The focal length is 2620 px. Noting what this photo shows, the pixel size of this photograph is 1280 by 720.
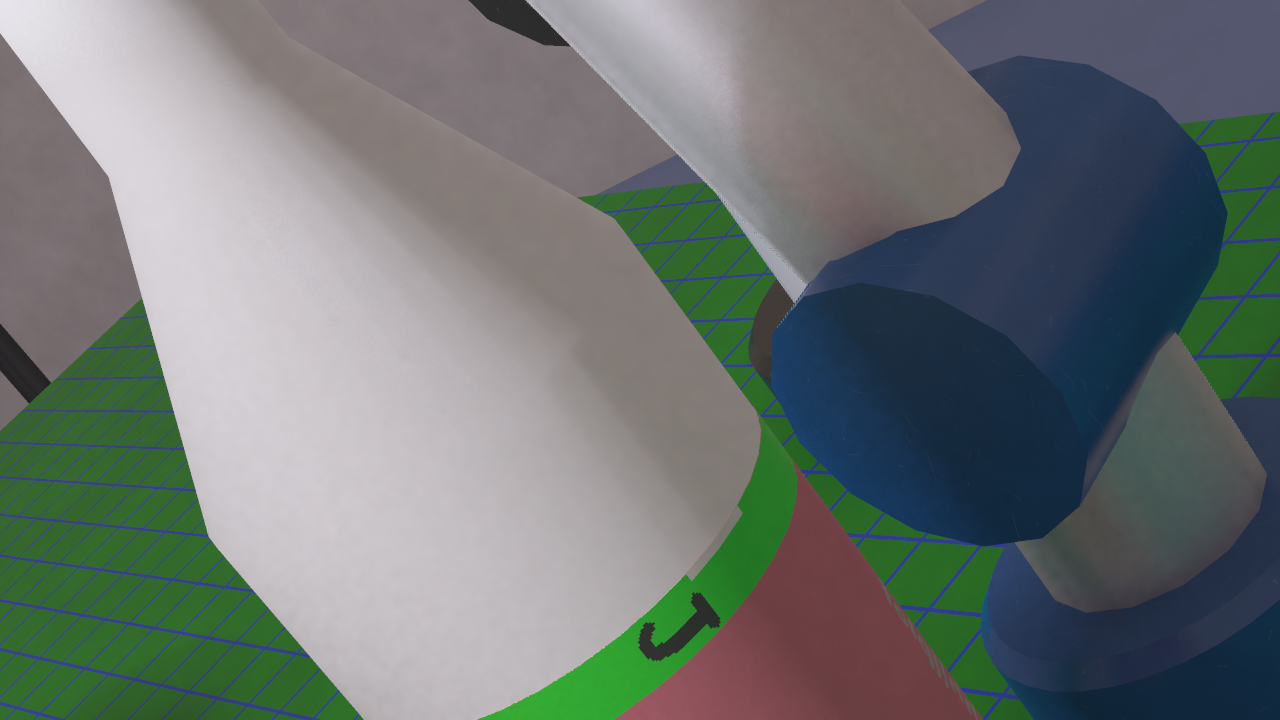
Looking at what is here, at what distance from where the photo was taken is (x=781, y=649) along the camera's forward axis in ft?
1.235

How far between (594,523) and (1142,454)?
0.170 metres

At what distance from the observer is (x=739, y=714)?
0.373m

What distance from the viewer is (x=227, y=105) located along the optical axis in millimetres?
354

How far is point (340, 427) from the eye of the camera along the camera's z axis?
353 mm

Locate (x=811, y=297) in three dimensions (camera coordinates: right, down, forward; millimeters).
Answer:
(31, -11, 479)

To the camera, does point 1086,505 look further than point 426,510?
Yes

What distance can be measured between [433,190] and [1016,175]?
157mm

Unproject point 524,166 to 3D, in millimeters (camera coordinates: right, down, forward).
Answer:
(-141, -237, 3197)

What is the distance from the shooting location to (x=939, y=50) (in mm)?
490

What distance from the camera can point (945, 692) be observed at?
406 mm

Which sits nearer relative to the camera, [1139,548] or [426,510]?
[426,510]

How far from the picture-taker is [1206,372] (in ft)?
2.087

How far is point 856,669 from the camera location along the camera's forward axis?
1.266 feet

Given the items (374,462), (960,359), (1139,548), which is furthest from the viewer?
(1139,548)

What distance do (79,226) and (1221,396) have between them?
9.611 feet

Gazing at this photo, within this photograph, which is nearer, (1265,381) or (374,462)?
(374,462)

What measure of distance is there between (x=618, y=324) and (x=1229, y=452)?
0.186 meters

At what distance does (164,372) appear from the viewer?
37.4 centimetres

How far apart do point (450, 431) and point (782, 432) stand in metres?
0.404

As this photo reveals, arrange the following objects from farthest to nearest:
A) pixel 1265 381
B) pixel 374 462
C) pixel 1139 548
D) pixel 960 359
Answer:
pixel 1265 381 > pixel 1139 548 > pixel 960 359 > pixel 374 462

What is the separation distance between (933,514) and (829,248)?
0.058 meters

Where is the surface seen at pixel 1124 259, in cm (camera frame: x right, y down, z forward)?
(8.9, -1.9, 48.2)
